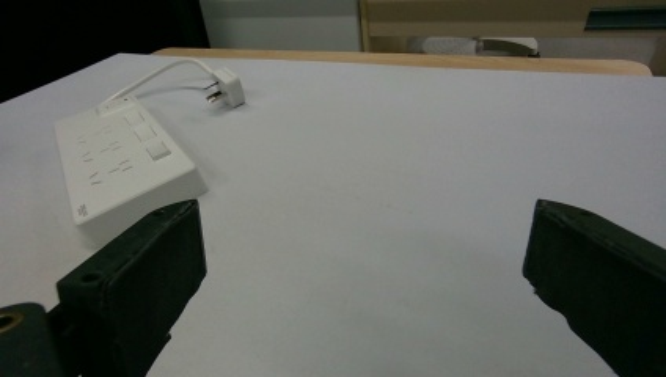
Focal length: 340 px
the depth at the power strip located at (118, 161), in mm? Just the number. 274
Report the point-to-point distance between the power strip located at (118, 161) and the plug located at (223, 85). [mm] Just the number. 137
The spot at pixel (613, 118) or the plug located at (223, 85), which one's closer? spot at pixel (613, 118)
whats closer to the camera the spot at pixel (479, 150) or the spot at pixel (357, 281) spot at pixel (357, 281)
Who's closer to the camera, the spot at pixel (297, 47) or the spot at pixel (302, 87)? spot at pixel (302, 87)
